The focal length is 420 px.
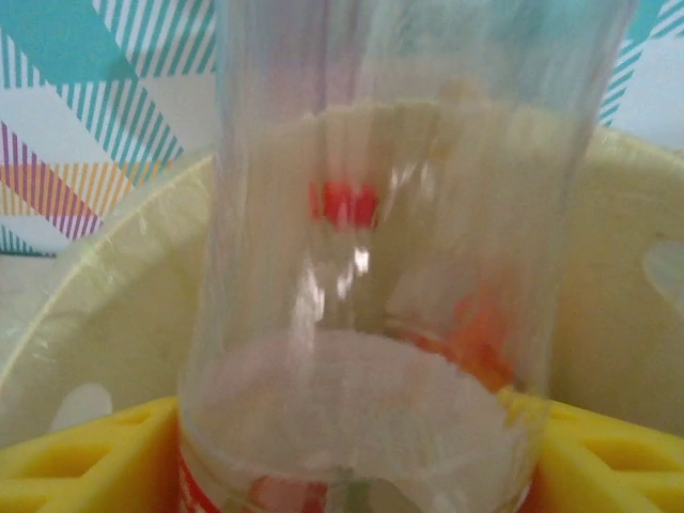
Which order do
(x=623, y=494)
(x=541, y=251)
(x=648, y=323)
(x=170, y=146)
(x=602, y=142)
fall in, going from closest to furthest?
(x=623, y=494), (x=602, y=142), (x=648, y=323), (x=541, y=251), (x=170, y=146)

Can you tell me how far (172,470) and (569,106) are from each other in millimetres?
285

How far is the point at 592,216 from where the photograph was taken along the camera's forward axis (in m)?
0.171

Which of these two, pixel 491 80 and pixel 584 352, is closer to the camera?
pixel 584 352

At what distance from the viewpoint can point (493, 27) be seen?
0.239 m

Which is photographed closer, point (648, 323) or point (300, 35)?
point (648, 323)

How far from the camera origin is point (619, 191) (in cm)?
15.6

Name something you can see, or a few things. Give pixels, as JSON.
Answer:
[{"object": "clear bottle", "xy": [385, 235]}]

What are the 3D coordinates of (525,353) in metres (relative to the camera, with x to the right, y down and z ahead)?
(0.114, 0.058, 0.254)

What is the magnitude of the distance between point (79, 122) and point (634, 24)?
43.0cm

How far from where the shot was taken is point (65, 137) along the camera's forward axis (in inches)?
15.81

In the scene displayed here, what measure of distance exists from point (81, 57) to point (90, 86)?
0.028m

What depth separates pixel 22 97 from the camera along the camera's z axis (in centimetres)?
36.7

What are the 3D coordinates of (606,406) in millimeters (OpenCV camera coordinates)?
(141, 78, 217)

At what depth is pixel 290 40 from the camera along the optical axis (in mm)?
241

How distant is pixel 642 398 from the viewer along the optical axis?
0.625ft

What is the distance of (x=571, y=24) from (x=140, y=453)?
292mm

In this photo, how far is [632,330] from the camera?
7.34 inches
